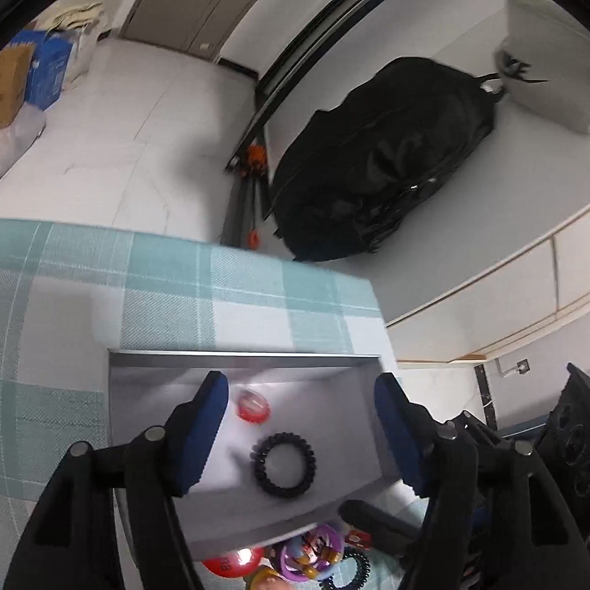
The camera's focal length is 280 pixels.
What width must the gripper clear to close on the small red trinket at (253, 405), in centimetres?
2.6 centimetres or so.
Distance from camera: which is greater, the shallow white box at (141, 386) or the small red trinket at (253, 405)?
The small red trinket is deeper.
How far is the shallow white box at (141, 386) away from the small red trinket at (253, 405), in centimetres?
approx 7.8 centimetres
